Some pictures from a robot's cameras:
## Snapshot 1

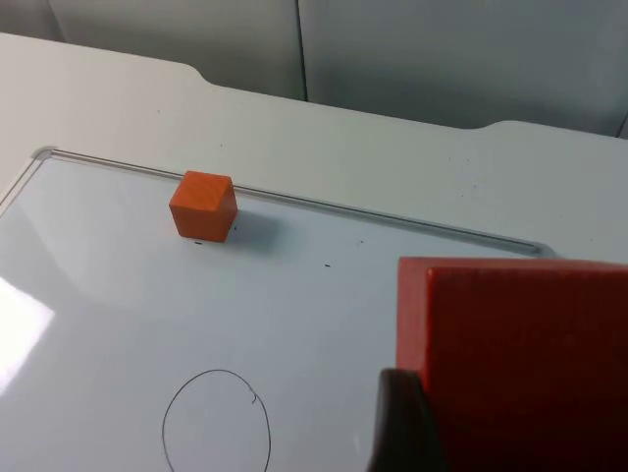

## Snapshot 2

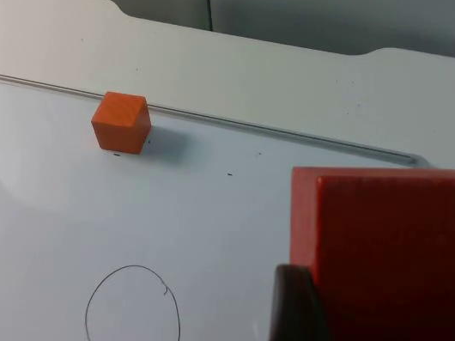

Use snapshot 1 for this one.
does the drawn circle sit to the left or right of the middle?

left

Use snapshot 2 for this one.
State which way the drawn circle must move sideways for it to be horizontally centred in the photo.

right

